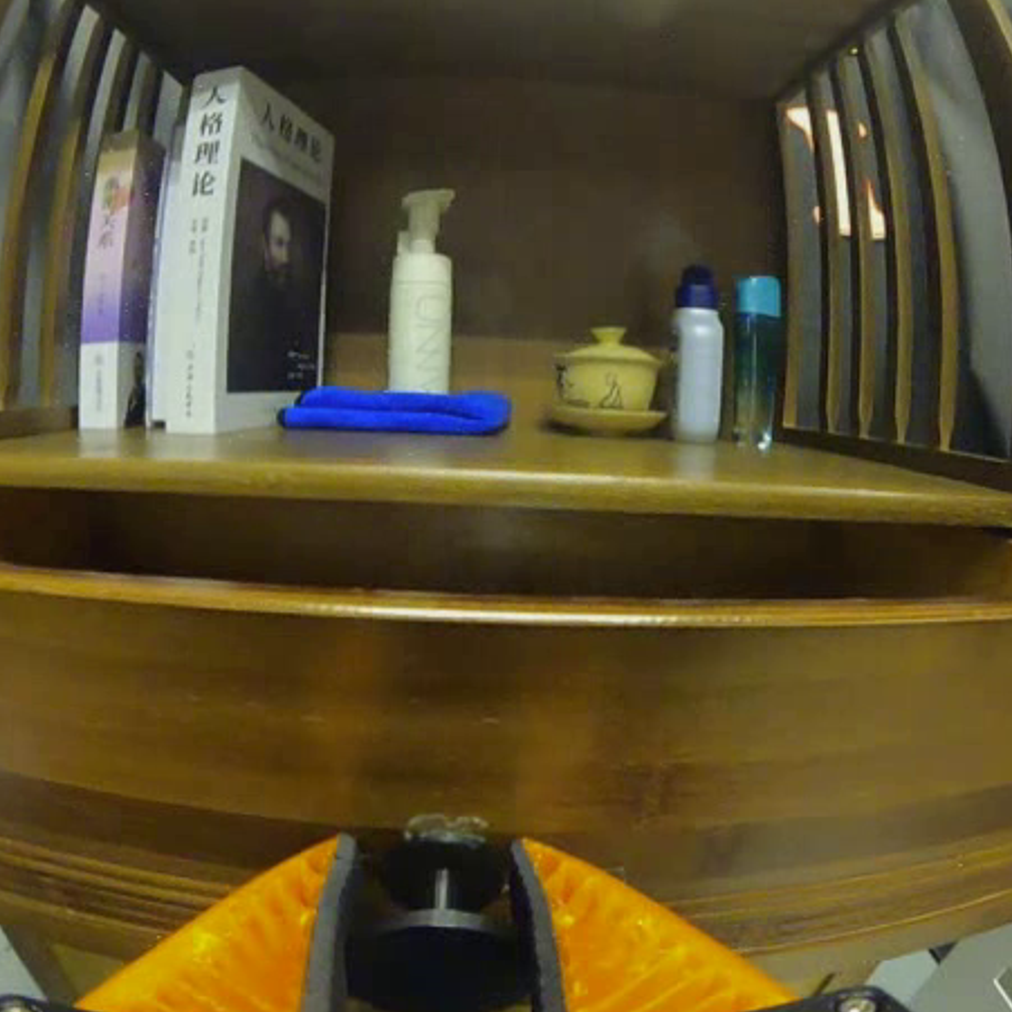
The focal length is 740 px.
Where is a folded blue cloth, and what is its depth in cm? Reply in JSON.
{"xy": [396, 411], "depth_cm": 46.4}
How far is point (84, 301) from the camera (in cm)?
43.6
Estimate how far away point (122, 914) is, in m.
0.159
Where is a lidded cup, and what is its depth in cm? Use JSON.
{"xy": [609, 380], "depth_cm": 47.8}
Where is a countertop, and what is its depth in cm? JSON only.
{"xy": [499, 472], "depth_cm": 27.7}
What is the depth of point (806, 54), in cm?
40.1
